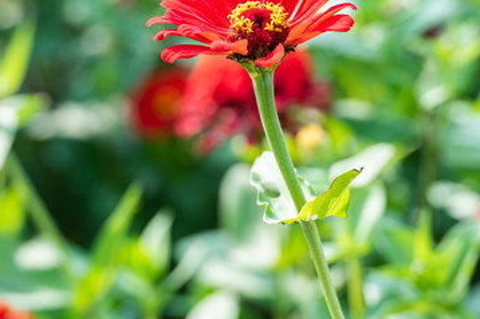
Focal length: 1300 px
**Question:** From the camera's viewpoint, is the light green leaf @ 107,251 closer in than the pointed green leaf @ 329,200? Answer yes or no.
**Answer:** no

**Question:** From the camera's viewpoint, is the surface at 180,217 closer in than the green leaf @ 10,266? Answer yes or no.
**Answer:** no

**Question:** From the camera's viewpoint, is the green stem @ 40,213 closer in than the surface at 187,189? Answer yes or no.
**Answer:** yes

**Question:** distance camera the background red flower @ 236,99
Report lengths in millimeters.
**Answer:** Somewhere near 649 mm.

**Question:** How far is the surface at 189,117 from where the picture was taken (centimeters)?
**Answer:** Approximately 66.7 cm.

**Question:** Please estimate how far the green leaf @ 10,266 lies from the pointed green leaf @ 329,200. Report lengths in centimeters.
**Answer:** Around 28.3 cm.

